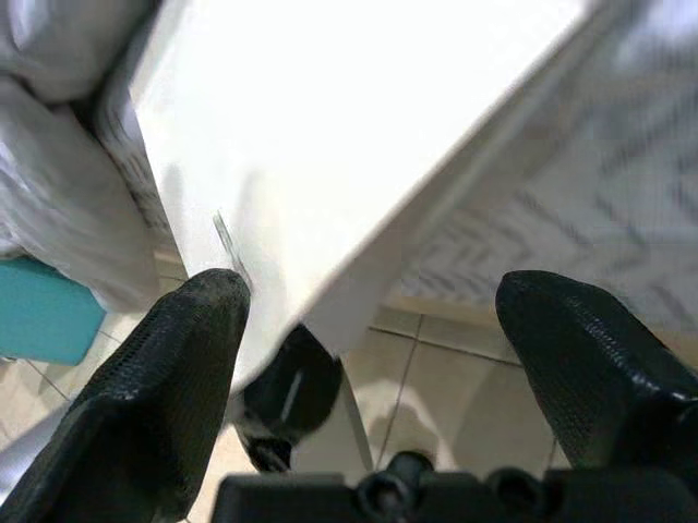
Measured from the camera, the spot at pixel column 537, row 330 is 3.3 inches away.
Subtracting the depth of the spot at pixel column 531, row 250 from that of the spot at pixel column 23, row 87 gives 3.3 inches.
The spot at pixel column 586, row 315 sits 2.8 inches from the camera.
The spot at pixel column 105, row 219 and the spot at pixel column 124, row 113 sit about 4.7 inches from each other.
Measured in 3D, the distance from the spot at pixel column 531, row 250 to the spot at pixel column 589, row 445 is 4.1 inches.
Along the camera's viewing axis, the spot at pixel column 124, row 113 is 10.1 inches out.
The nearer to the camera, of the spot at pixel column 589, row 445 and the spot at pixel column 105, row 219, is the spot at pixel column 589, row 445.
